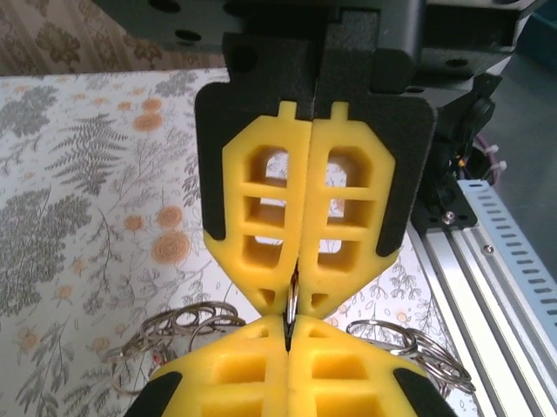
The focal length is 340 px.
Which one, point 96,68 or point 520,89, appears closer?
point 520,89

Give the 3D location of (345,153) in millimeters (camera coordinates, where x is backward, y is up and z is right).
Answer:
(-80, 13, 15)

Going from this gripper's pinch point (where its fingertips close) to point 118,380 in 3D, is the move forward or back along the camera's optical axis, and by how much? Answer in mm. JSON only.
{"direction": "forward", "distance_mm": 182}

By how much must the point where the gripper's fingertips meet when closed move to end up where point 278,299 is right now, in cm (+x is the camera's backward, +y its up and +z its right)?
(0.0, 0.9, -0.3)

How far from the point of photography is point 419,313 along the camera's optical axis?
316 mm

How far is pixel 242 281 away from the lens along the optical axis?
0.093 m

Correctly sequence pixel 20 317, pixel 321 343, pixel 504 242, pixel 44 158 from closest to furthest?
pixel 321 343 → pixel 20 317 → pixel 504 242 → pixel 44 158

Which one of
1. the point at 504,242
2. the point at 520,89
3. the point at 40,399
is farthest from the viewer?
the point at 520,89

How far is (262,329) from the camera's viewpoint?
8.3 cm

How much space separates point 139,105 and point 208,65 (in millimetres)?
176

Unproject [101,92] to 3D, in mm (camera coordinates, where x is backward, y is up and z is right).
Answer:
(-518, 180, -278)

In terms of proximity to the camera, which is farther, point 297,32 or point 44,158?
point 44,158

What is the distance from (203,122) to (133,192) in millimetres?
358

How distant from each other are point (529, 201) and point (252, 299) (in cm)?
43.5

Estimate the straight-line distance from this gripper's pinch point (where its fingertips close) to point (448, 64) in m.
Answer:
0.090

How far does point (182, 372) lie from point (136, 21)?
0.077 m

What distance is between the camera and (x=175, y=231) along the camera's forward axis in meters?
0.365

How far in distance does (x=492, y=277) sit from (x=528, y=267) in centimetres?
4.5

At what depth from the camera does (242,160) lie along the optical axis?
0.078 metres

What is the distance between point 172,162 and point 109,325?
20.7 centimetres

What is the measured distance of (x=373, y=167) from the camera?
0.076m

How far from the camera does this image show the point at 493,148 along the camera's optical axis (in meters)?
0.438

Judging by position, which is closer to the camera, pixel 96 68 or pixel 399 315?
pixel 399 315

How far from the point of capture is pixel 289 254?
0.087 m

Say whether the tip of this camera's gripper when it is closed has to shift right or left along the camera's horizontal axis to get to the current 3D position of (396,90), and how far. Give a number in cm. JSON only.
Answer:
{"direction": "right", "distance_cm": 2.2}

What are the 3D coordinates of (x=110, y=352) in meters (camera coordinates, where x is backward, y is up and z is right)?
(-0.284, -0.121, -0.144)

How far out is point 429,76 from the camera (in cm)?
10.8
